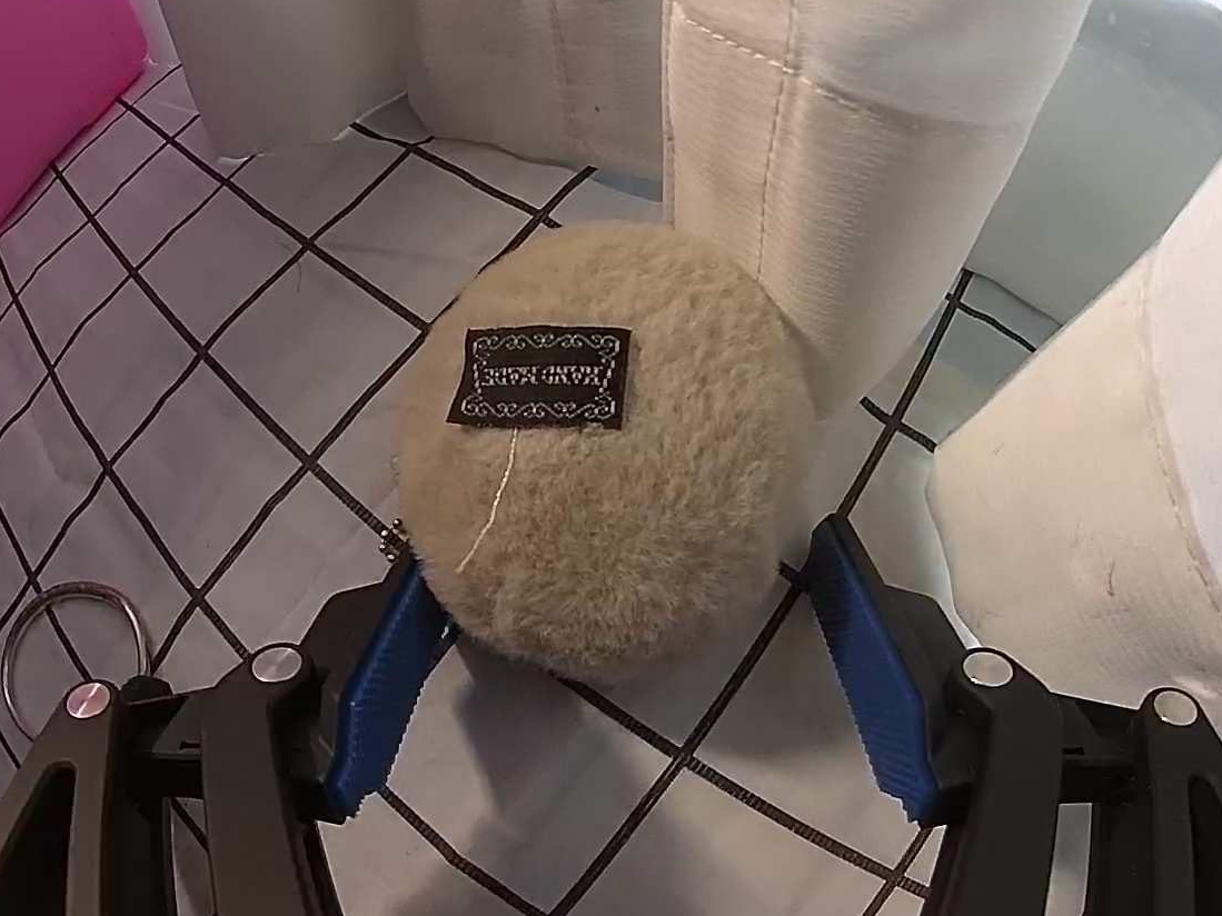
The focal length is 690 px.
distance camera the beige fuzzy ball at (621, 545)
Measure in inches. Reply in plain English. Roughly 3.3 inches from the viewpoint.
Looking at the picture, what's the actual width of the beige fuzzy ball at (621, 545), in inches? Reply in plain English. Probably around 2.3 inches.
